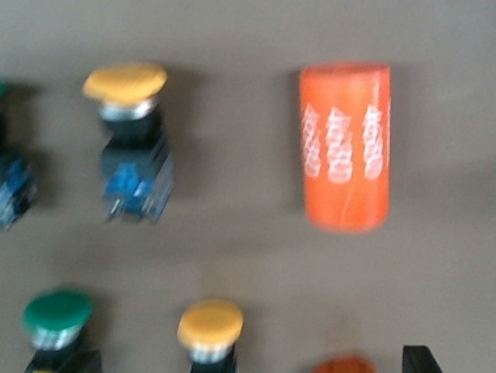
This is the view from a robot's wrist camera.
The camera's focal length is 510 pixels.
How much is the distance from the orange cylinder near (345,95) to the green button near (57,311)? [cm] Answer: 22.1
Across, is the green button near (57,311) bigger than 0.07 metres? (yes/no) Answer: No.
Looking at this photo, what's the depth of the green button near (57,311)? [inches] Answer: 12.3
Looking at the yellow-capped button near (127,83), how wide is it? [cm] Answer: 3.9
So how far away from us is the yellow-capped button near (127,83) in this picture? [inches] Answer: 10.0
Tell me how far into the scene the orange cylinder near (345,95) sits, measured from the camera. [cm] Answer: 24.0
